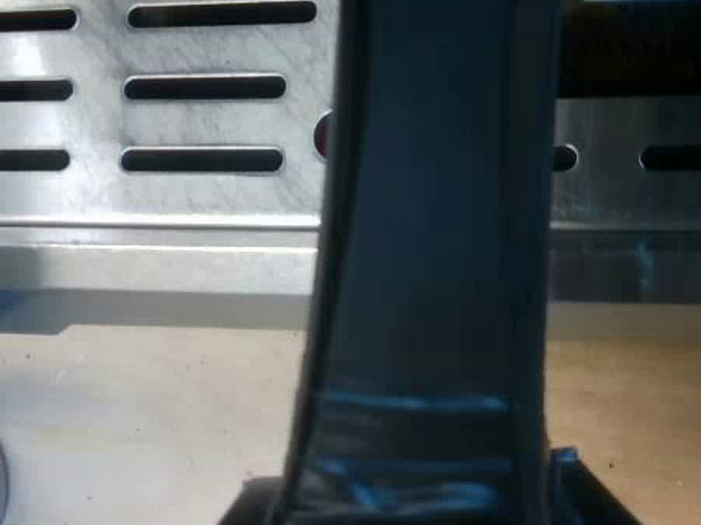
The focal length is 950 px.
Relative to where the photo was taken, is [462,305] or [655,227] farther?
[655,227]

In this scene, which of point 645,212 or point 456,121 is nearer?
point 456,121

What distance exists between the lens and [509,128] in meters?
0.104

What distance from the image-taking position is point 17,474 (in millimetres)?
277

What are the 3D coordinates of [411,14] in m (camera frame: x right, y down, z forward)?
(0.007, -0.028, 0.108)

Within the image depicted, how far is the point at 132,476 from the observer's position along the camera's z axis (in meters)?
0.268

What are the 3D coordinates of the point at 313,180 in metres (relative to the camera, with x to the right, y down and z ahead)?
(-0.008, -0.017, 0.204)

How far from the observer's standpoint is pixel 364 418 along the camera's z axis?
9.5cm

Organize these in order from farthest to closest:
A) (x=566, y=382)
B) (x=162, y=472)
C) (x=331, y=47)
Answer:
(x=162, y=472) > (x=566, y=382) > (x=331, y=47)

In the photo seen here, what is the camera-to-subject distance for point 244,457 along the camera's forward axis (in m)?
0.260

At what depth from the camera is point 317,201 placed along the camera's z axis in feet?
0.666

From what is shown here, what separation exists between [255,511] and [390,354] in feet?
0.069

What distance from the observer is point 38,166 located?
22.0 cm

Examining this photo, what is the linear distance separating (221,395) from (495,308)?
17.6 centimetres

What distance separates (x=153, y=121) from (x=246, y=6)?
32 mm

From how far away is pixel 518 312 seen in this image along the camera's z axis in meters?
0.099

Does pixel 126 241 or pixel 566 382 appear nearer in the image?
pixel 126 241

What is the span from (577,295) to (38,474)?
16.8cm

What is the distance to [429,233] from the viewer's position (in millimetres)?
102

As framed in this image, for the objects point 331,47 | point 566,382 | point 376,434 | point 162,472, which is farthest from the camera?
point 162,472

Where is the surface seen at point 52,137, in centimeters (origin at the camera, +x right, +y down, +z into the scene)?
(-6.7, -2.8, 22.0)
